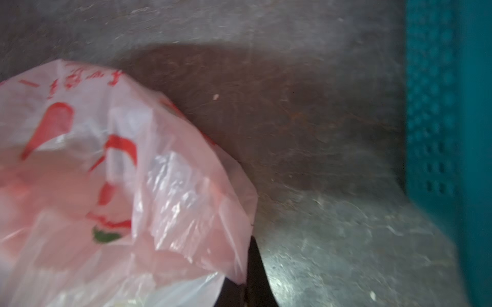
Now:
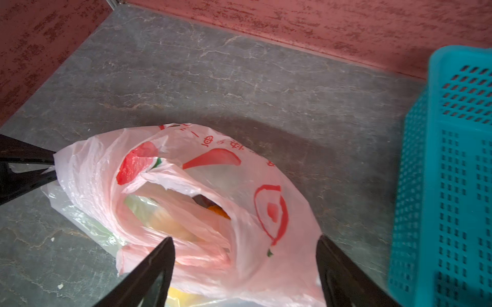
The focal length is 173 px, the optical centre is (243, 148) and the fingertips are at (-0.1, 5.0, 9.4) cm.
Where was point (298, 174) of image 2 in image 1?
[246, 80]
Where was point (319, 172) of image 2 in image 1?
[275, 64]
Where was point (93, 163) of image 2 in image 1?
out of view
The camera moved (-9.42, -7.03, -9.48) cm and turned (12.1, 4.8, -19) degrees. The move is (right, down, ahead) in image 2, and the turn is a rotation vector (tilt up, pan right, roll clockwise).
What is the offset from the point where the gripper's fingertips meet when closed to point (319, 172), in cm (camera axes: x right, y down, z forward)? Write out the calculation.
Match in image 1: (275, 64)
Lens distortion: small, but non-square pixels can throw off triangulation
Depth by eye ≈ 30.0 cm
Right of the camera ≈ 13.3 cm
Down from the camera ≈ 3.8 cm
Offset = (right, down, depth) − fingertips = (13.3, 3.8, 30.0) − (-0.1, 5.0, 9.4) = (13.4, -1.2, 20.6) cm
Between the fingers? no
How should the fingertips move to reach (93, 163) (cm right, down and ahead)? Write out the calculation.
Match in image 1: out of view, so can't triangulate
Depth by eye ≈ 18.4 cm
Right of the camera ≈ -16.0 cm
Down from the camera ≈ 1.4 cm
Offset = (right, down, depth) − fingertips = (-16.0, 1.4, 18.4) − (-0.1, 5.0, 9.4) = (-15.9, -3.6, 9.0) cm
Between the fingers? no
